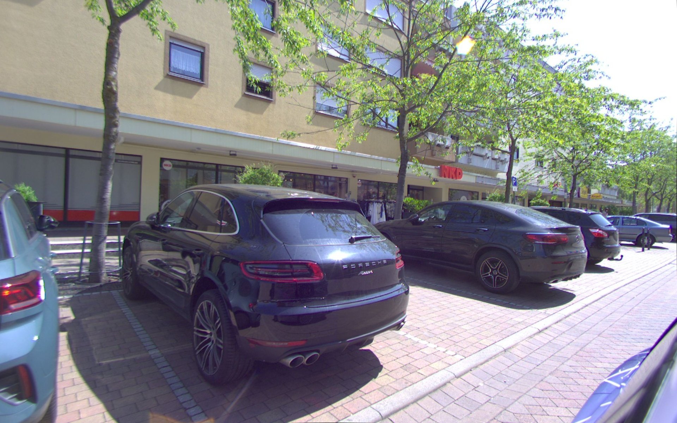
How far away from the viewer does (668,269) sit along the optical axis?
1021 cm

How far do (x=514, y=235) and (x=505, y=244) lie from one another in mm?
209

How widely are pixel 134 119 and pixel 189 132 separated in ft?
4.64

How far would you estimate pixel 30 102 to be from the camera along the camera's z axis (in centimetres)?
798

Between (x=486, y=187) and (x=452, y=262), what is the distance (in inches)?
801

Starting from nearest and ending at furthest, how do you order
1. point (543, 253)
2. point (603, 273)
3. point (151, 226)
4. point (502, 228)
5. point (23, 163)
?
point (151, 226), point (543, 253), point (502, 228), point (603, 273), point (23, 163)

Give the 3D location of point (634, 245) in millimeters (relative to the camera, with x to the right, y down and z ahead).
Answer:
(14484, 1749, 16856)

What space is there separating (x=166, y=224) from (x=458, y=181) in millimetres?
19691

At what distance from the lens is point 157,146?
11.6 m

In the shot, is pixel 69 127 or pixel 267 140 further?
pixel 267 140

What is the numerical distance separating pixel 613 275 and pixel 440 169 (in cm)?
1036

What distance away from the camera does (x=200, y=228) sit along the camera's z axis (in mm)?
3508

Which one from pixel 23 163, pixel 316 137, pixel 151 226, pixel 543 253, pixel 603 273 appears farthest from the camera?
pixel 316 137

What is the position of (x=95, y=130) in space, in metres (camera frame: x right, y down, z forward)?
(-6.36, -1.97, 9.34)

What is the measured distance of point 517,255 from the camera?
5.92 metres

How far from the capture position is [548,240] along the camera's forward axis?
18.9 ft

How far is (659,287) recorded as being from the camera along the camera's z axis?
7.32 meters

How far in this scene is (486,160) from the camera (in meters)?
23.8

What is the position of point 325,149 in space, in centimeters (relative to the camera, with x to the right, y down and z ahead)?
(-30, -212, 1322)

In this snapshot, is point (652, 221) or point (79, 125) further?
point (652, 221)

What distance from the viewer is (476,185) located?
24412mm

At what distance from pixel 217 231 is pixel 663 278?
35.2 feet

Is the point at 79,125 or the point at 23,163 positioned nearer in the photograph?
the point at 79,125
